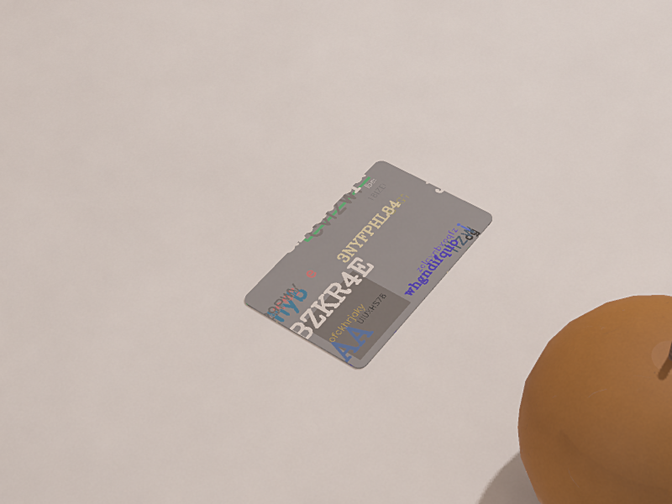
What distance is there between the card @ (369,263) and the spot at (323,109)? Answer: 3.3 inches
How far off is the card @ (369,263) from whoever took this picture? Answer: 18.9 inches
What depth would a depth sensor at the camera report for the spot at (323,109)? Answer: 21.1 inches
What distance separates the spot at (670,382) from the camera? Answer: 14.0 inches
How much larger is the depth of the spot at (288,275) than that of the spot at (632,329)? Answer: 4.4 inches
